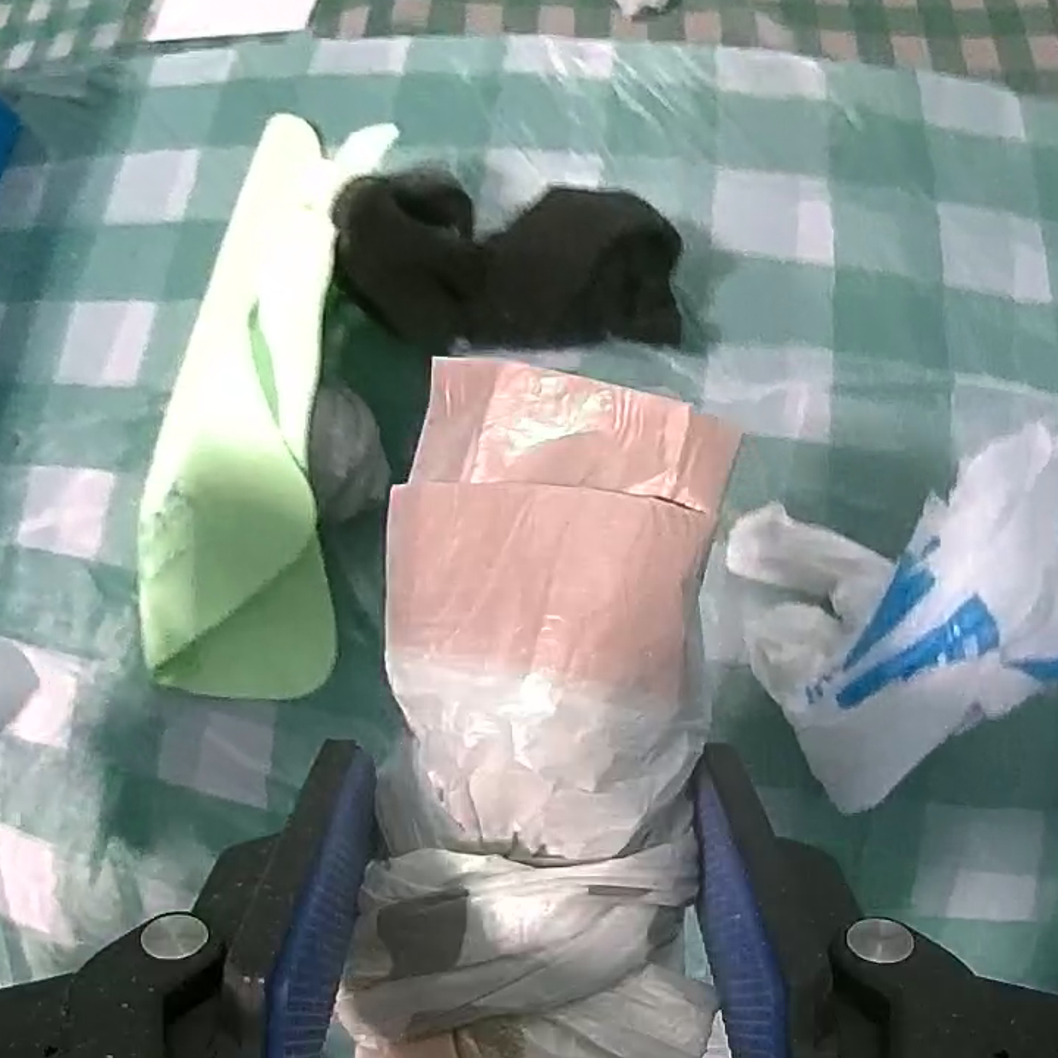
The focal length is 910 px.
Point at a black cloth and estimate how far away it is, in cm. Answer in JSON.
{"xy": [577, 270], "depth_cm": 21.3}
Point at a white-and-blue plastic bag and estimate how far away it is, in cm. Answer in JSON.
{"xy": [1008, 595], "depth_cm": 17.1}
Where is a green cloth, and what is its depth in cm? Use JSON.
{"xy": [235, 589], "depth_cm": 22.7}
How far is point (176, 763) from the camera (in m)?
0.240
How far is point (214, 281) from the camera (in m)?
0.261
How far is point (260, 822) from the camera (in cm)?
23.4
